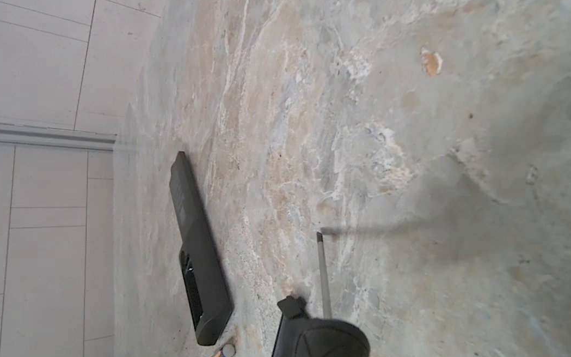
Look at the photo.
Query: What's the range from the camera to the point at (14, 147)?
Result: 81.9 cm
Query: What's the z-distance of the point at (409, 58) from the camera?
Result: 14.2 cm
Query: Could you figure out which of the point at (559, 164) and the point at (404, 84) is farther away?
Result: The point at (404, 84)
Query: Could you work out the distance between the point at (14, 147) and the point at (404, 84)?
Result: 89.3 cm
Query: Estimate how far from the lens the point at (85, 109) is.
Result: 77.8 cm
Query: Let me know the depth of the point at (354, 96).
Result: 17.1 cm
